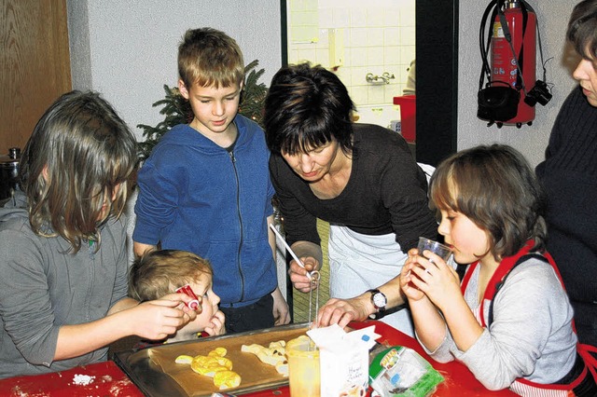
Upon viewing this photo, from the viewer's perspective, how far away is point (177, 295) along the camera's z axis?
1.89 metres

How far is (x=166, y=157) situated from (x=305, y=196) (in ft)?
1.72

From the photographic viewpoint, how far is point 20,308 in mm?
1823

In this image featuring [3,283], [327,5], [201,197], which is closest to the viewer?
[3,283]

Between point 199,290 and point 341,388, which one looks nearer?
point 341,388

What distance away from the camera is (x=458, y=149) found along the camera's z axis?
4.03 meters

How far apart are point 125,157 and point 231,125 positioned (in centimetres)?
85

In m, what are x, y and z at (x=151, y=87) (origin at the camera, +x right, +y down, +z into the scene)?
(-0.79, -0.60, 3.81)

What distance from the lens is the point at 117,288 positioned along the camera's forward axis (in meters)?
2.16

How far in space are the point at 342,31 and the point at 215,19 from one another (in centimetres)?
369

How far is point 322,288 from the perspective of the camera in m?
4.98

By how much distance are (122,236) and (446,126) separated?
2.36 m

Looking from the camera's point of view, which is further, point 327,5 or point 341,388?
point 327,5

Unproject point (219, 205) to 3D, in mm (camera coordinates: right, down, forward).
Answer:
(-289, 26, 2609)

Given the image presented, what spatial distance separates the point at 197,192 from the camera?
257 cm

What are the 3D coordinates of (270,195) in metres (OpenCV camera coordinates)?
(-0.11, -0.01, 2.78)

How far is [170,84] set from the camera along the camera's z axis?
384cm

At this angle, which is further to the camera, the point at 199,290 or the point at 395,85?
the point at 395,85

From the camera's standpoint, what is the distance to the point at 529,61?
3.67 m

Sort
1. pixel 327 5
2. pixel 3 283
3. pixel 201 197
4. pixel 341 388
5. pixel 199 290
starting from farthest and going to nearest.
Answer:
pixel 327 5, pixel 201 197, pixel 199 290, pixel 3 283, pixel 341 388

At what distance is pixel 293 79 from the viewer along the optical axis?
2.09m

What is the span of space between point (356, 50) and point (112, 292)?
227 inches

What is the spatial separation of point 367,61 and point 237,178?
5.16 m
